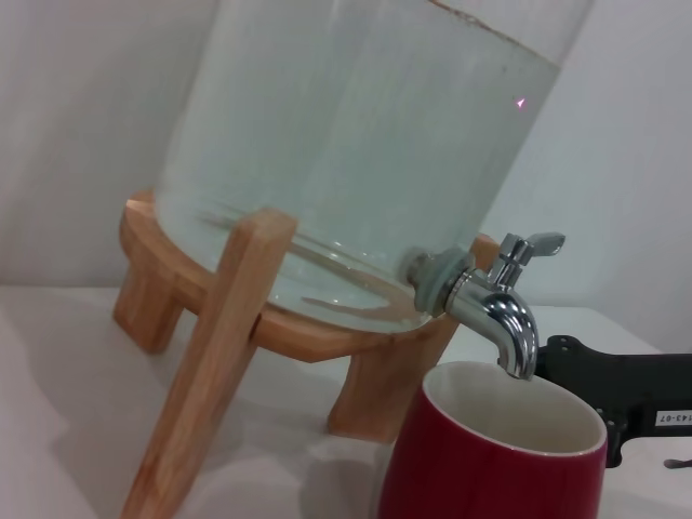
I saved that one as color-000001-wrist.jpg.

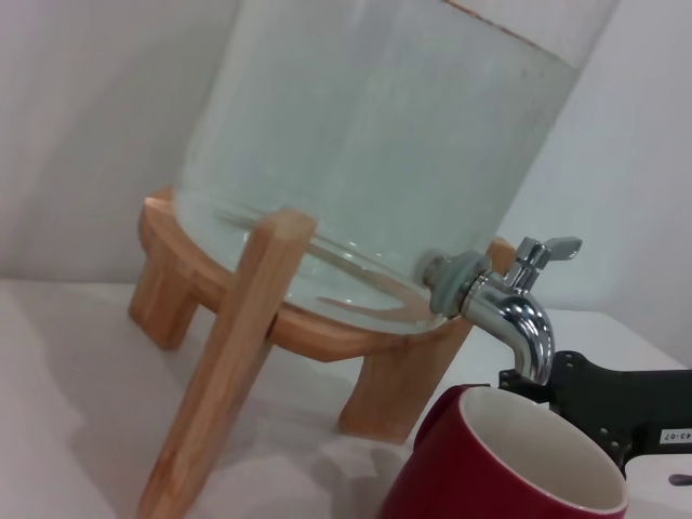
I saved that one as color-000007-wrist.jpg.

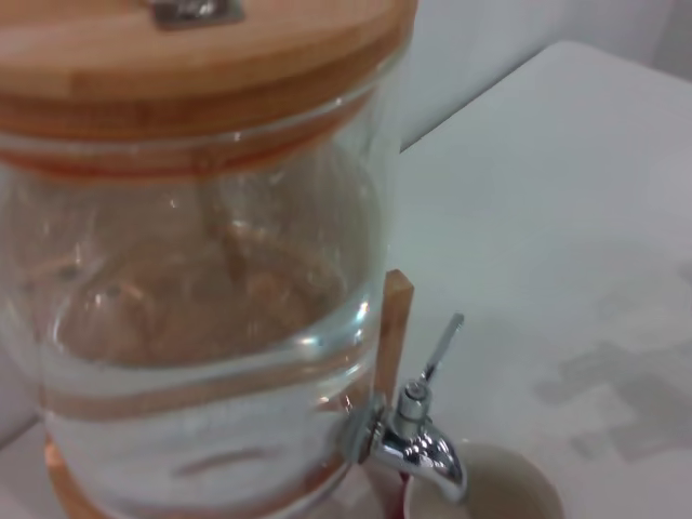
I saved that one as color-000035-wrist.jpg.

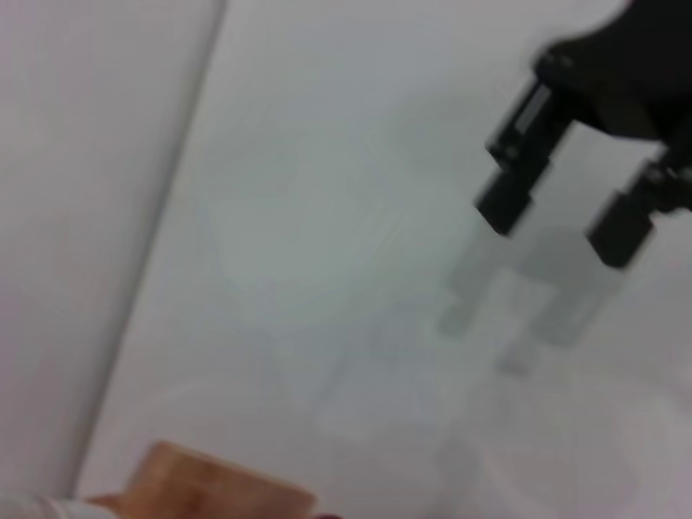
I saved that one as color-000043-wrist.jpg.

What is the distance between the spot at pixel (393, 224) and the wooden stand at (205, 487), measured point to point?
20.9cm.
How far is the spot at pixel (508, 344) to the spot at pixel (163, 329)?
23.3cm.
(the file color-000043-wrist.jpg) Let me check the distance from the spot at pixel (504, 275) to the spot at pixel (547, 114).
15.6cm.
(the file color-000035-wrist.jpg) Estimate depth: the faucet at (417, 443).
27.2cm.
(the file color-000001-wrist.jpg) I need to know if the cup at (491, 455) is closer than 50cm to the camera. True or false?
True.
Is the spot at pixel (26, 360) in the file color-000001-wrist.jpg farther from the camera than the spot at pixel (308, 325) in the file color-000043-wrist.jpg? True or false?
False.
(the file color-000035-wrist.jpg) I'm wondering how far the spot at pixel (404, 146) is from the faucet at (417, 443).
42.4cm.
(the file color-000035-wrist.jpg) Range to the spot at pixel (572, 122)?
68.7cm.
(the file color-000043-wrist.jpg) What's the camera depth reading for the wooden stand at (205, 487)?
26.9cm.
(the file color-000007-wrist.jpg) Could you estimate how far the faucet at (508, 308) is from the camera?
26.5cm.
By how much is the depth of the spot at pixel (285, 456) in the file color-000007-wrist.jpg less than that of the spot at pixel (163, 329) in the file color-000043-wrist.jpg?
11.4cm.
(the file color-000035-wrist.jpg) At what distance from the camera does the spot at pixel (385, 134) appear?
60.0cm.
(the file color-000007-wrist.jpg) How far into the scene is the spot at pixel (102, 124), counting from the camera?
37.2cm.
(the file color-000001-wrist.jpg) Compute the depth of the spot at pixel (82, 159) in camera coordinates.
37.8cm.
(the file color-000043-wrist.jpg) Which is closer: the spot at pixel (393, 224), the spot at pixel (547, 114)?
The spot at pixel (547, 114).
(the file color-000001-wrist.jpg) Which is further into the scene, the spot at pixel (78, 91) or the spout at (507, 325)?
The spot at pixel (78, 91).
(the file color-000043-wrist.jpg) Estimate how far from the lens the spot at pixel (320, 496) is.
36.2cm.
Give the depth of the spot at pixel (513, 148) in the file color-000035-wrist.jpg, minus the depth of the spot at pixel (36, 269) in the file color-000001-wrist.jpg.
25.4cm.
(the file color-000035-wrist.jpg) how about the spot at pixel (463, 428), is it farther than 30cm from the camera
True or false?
True.
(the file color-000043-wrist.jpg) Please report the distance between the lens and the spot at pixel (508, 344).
35.7cm.
